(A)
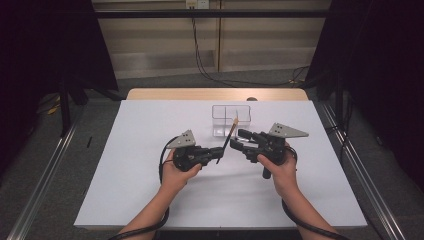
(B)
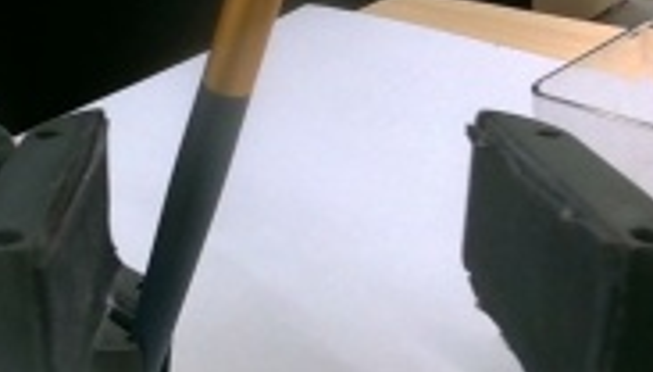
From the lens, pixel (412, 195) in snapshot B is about 370 mm away.
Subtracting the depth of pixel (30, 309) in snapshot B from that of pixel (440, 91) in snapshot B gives 387 mm.
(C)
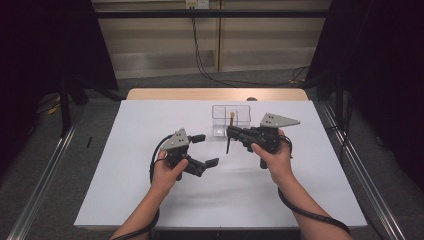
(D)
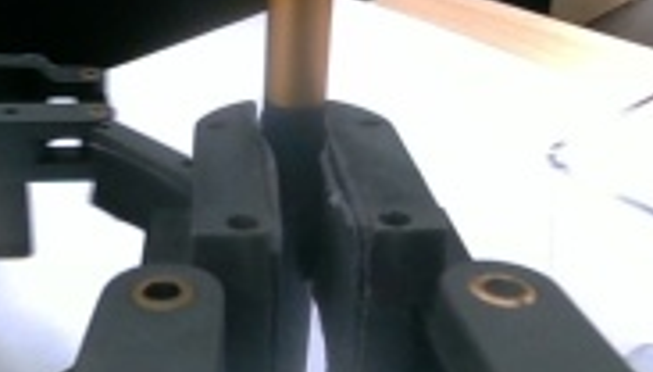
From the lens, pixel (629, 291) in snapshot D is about 203 mm away.
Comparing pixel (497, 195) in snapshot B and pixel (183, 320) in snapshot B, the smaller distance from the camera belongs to pixel (497, 195) in snapshot B.
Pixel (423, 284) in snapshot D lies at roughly 78 mm from the camera.
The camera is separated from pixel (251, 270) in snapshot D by 75 mm.
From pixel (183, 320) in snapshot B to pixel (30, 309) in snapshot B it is 257 mm.
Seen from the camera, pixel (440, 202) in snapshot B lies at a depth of 360 mm.
